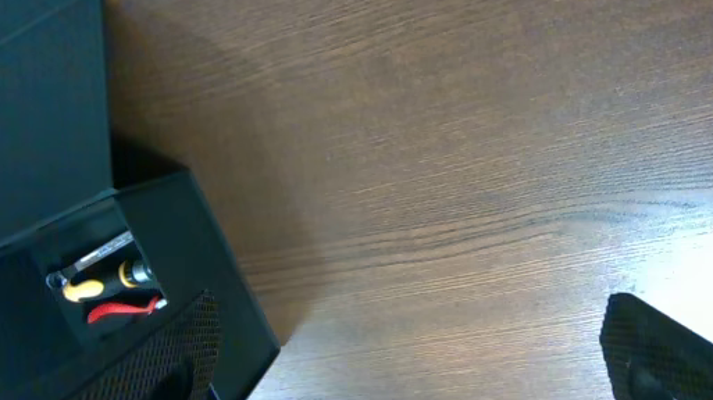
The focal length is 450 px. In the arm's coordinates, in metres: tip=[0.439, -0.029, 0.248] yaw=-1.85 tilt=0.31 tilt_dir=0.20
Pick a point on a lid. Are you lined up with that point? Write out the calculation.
Lid: pixel (39, 104)
Going straight down, the gripper lands at: (461, 143)
Gap right in the image ≈ -0.308 m
Gap up in the image ≈ 0.030 m
Image right, in the arm's axes = (cos(yaw), sin(yaw)) = (cos(-1.85), sin(-1.85)) = (-0.276, -0.961)
Image up, in the arm's axes = (-sin(yaw), cos(yaw)) = (0.961, -0.276)
Move = gap right · image right + gap up · image up = -0.308 · (-0.276, -0.961) + 0.030 · (0.961, -0.276) = (0.114, 0.288) m
Goal = tip + move = (0.439, -0.029) + (0.114, 0.288) = (0.553, 0.259) m
Length of the move = √(0.114² + 0.288²) = 0.310 m
Lined up (within 0.02 m)? 0.310 ≥ 0.02, so no
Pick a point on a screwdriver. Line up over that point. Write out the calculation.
Screwdriver: pixel (103, 285)
Going straight down, the gripper lands at: (461, 143)
Gap right in the image ≈ -0.315 m
Gap up in the image ≈ -0.134 m
Image right, in the arm's axes = (cos(yaw), sin(yaw)) = (cos(-1.85), sin(-1.85)) = (-0.276, -0.961)
Image up, in the arm's axes = (-sin(yaw), cos(yaw)) = (0.961, -0.276)
Move = gap right · image right + gap up · image up = -0.315 · (-0.276, -0.961) + (-0.134) · (0.961, -0.276) = (-0.042, 0.340) m
Goal = tip + move = (0.439, -0.029) + (-0.042, 0.340) = (0.397, 0.311) m
Length of the move = √((-0.042)² + 0.340²) = 0.343 m
Already lined up (within 0.02 m)? 0.343 ≥ 0.02, so no
